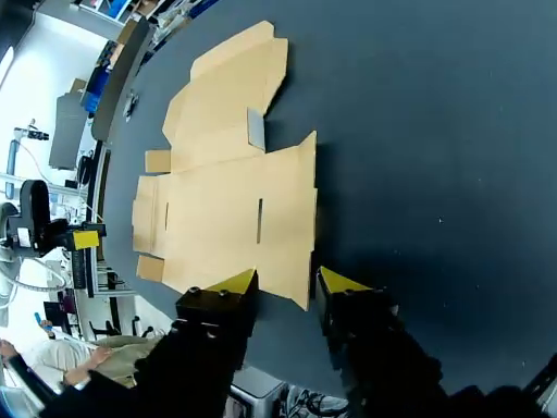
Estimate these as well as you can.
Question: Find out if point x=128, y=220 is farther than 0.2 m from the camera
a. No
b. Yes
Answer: b

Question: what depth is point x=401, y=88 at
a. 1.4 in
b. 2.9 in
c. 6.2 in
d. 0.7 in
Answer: c

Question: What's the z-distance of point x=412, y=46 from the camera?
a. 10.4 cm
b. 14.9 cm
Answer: b

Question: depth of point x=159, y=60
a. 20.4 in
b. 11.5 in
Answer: a

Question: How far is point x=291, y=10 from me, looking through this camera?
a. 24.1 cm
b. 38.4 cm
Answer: a

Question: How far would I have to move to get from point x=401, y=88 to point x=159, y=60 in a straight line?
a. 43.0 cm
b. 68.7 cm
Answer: b

